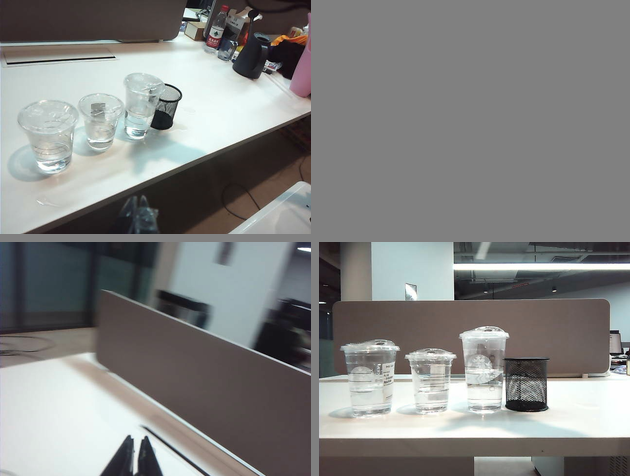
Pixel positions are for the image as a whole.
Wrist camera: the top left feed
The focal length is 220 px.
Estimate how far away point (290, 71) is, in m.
1.17
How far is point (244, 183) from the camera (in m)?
1.54
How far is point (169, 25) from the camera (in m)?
1.15
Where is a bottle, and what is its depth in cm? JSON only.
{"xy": [214, 33], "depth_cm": 116.1}
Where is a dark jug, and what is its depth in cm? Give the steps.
Pixel: (252, 56)
Endpoints: (242, 50), (265, 60)
Span in the image = √((265 - 242)² + (60 - 50)²) = 25 px
Real span ≈ 11.7 cm
Depth = focal length × real span / span in the image = 220 × 11.7 / 25 = 103.0 cm
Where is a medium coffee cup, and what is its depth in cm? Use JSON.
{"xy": [48, 134], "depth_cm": 36.7}
